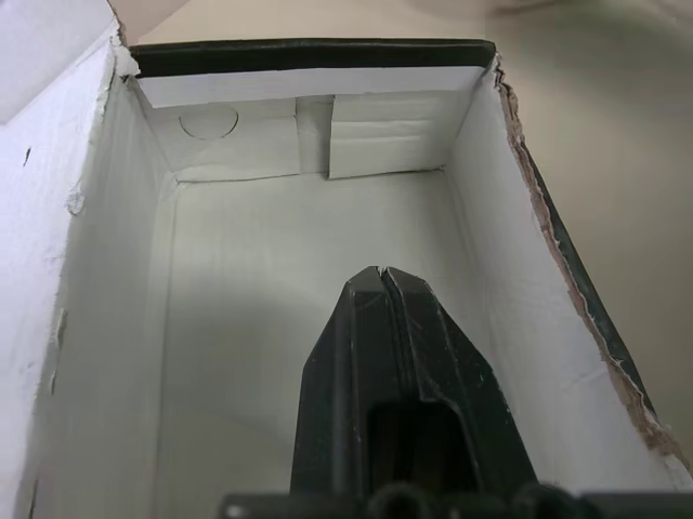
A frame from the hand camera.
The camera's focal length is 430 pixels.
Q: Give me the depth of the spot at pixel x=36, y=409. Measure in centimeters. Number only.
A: 7.7
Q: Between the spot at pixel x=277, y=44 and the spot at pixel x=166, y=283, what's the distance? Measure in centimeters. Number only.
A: 9.2
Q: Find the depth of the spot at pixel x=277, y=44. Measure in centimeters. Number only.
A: 13.6
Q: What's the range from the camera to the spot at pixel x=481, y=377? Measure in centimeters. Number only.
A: 6.3
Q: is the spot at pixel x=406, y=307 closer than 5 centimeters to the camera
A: No
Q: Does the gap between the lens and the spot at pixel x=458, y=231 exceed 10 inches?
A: No
